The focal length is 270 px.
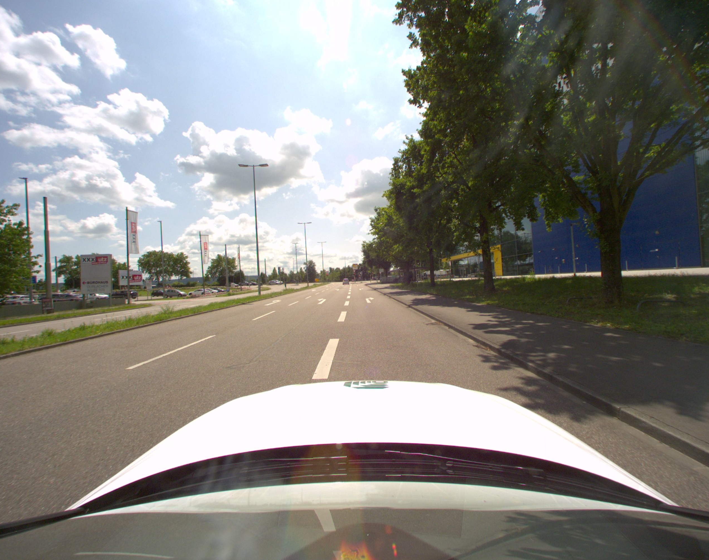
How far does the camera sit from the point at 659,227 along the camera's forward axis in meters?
20.9

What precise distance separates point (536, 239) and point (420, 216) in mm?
26690

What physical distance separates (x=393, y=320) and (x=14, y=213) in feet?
101

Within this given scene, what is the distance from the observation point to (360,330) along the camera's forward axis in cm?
830

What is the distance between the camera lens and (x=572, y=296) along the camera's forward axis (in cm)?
1102

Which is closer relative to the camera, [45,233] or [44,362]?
[44,362]

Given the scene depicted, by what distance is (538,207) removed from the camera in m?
19.2

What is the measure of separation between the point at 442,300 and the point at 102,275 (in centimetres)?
3542

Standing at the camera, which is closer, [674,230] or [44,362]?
[44,362]

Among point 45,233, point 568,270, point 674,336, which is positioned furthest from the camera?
point 568,270

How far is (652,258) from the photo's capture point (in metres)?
21.5

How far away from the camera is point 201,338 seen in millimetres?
7805

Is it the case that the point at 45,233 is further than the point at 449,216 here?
Yes

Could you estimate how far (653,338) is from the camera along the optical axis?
4.97 m

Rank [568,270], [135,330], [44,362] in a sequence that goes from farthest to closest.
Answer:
[568,270] > [135,330] > [44,362]

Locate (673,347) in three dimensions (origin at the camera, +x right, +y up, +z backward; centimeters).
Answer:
(538, -112, -444)

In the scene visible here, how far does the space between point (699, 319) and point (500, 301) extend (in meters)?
6.47

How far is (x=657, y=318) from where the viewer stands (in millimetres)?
6503

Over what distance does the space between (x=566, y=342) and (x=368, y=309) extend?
9.17 m

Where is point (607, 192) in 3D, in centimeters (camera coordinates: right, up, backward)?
(865, 296, -901)

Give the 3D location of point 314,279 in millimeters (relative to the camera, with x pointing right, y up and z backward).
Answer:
(-9513, 64, -64913)

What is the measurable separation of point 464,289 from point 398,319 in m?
11.9

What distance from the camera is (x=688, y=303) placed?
25.6 ft
